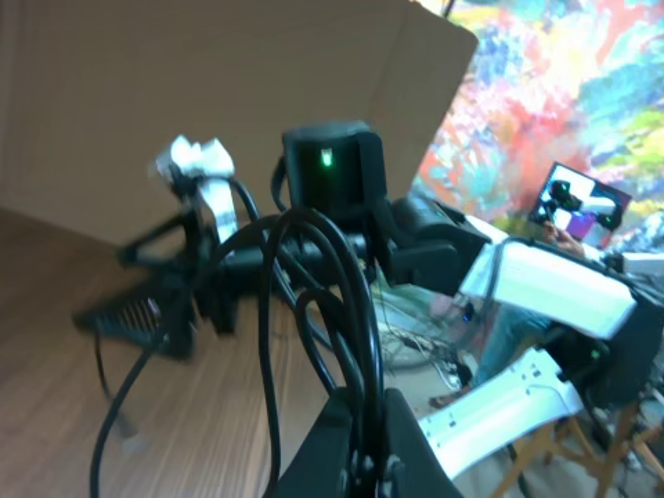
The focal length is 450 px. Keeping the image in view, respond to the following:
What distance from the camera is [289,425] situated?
27.58 inches

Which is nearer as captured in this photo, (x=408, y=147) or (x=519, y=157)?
(x=408, y=147)

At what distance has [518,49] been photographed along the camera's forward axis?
2199mm

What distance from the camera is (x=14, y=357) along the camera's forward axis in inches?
25.24

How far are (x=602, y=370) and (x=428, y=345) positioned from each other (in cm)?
244.3

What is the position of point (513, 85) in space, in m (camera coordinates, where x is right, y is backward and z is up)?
(0.951, -2.263, 0.857)

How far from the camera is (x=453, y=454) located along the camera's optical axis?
459mm

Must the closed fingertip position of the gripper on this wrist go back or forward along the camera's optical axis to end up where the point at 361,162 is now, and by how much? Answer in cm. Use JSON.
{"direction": "forward", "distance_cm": 22.6}

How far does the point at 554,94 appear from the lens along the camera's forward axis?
89.21 inches

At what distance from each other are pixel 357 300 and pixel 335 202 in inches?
9.18

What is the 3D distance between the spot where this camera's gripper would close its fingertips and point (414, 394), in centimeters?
238.5

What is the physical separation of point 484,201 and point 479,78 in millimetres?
668

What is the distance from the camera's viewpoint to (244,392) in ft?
2.40

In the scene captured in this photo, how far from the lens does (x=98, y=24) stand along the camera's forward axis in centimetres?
82.2

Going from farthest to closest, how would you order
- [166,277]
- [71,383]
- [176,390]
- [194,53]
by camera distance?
1. [194,53]
2. [176,390]
3. [71,383]
4. [166,277]

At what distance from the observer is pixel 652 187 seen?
240.3cm

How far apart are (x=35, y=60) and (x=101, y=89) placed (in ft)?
0.38

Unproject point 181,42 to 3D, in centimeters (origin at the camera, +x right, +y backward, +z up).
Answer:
(-26.8, -82.9, 37.3)

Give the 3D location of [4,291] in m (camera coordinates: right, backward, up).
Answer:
(-0.514, -0.747, -0.067)

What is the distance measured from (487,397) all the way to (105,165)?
0.83 meters

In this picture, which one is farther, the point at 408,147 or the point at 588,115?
the point at 588,115

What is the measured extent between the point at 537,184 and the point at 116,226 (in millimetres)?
2203

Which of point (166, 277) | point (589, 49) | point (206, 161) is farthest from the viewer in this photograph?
point (589, 49)

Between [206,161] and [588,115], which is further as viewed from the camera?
[588,115]

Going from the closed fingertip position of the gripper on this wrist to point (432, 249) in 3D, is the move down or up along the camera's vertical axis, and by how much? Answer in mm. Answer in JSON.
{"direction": "up", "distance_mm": 33}

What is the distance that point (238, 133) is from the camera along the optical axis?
2.917ft

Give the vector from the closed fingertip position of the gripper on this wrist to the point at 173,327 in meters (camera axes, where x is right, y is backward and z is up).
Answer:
(-0.111, -0.211, -0.018)
